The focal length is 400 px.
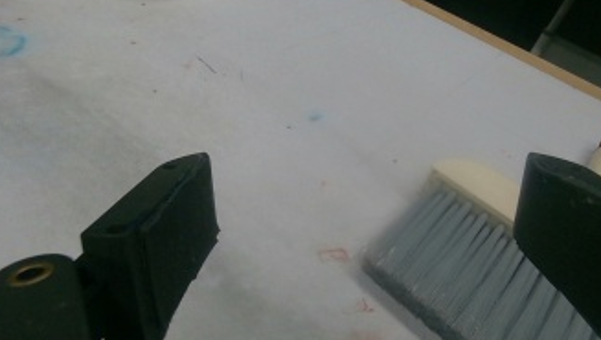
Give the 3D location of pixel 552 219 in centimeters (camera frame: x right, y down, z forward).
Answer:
(5.4, 1.1, 8.1)

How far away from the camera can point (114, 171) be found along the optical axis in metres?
0.200

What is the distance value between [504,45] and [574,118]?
18.6 centimetres

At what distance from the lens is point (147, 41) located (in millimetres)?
290

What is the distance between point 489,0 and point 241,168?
1770mm

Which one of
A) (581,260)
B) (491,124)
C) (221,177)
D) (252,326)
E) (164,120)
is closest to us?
(581,260)

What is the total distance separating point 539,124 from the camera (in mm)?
314

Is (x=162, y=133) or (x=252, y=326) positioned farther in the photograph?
(x=162, y=133)

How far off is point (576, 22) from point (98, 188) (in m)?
1.692

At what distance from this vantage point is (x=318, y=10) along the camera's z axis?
0.392 m

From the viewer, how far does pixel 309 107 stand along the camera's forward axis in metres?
0.269

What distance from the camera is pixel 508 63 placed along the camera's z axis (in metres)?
0.391

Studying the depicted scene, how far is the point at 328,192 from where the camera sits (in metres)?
0.216

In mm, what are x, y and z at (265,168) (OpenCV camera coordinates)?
(-18, -1, 220)

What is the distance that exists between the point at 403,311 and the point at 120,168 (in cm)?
15.0

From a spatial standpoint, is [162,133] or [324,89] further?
[324,89]

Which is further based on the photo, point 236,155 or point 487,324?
point 236,155

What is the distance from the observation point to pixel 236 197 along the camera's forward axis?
20.2cm

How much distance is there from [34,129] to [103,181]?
51mm

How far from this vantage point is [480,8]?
1655 millimetres

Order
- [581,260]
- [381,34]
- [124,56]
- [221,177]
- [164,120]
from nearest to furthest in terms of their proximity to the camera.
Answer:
[581,260] < [221,177] < [164,120] < [124,56] < [381,34]

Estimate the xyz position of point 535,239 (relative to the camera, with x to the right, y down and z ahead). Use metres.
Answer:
(0.053, 0.016, 0.086)

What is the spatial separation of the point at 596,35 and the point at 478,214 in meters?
1.577
